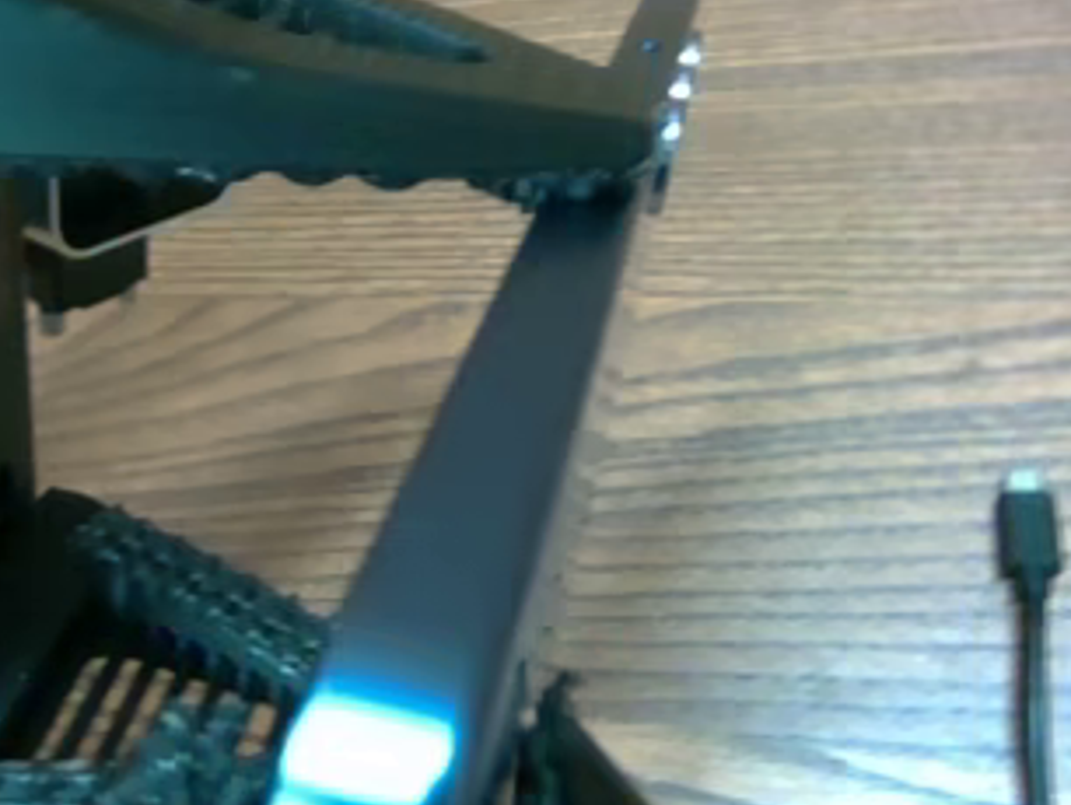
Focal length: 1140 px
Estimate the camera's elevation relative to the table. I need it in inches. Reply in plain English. It's 10.6in up.
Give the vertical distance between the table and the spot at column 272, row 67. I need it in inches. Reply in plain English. Its height is 8.7in.
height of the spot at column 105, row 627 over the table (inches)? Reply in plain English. It's 5.3in up.
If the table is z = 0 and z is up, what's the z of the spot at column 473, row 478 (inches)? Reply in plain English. It's 8.5in up.
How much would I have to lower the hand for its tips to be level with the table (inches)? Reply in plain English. I'd estimate 7.0in.
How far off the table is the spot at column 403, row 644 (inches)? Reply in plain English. Its height is 8.7in.
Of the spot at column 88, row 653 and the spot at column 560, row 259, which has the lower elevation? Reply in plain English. The spot at column 88, row 653 is lower.
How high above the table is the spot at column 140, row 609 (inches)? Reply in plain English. It's 5.4in up.
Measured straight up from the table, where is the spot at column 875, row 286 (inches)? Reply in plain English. Its height is 0.0in.
